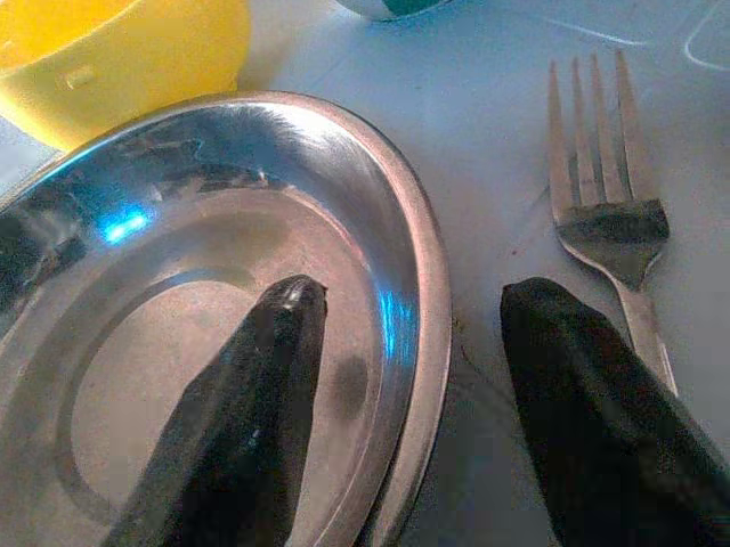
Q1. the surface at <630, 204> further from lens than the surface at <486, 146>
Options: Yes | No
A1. No

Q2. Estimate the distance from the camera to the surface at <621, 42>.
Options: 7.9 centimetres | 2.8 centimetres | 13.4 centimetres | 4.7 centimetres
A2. 13.4 centimetres

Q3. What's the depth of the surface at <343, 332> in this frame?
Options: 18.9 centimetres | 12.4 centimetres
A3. 12.4 centimetres

